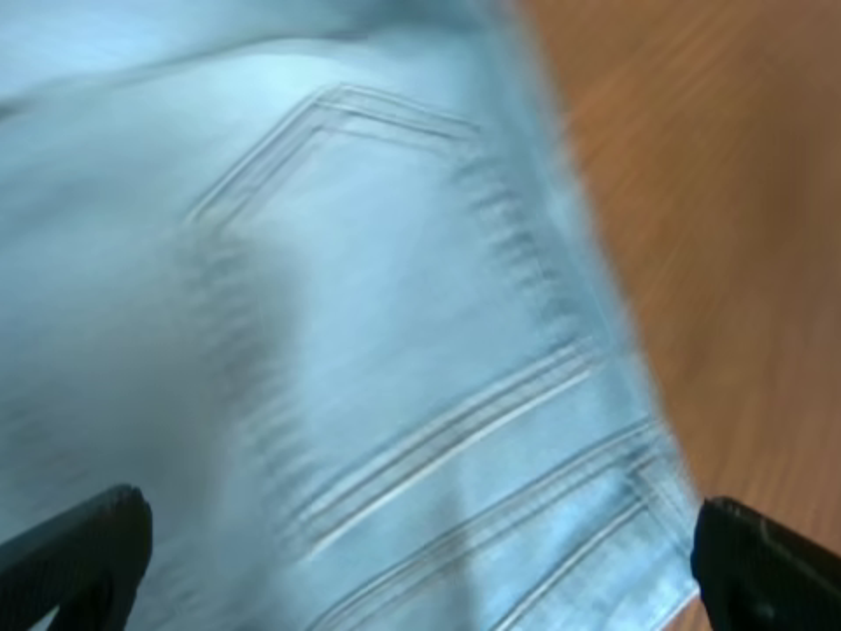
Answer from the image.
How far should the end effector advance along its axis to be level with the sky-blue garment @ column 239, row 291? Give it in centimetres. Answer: Approximately 10.7 centimetres
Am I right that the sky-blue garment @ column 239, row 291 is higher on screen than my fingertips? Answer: Yes
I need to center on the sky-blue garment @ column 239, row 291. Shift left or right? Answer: Left
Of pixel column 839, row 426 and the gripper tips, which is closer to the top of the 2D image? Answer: Pixel column 839, row 426
